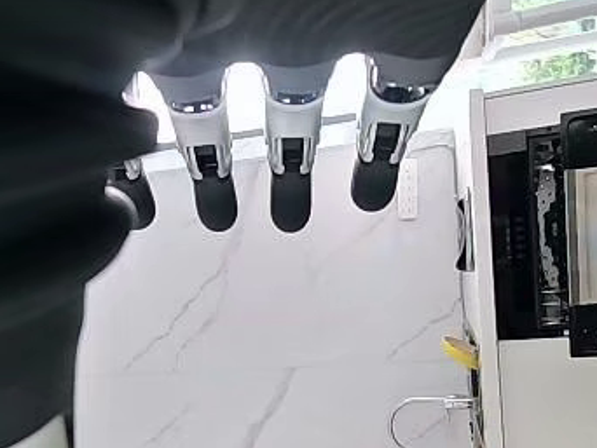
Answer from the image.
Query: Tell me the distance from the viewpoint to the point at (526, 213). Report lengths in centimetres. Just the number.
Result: 147.0
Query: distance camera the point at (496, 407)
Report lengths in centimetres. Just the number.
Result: 150.0
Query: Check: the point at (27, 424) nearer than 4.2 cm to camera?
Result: no
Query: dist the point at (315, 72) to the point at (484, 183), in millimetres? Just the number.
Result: 1441
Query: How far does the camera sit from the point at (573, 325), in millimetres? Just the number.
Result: 1373
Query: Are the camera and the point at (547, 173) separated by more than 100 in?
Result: no
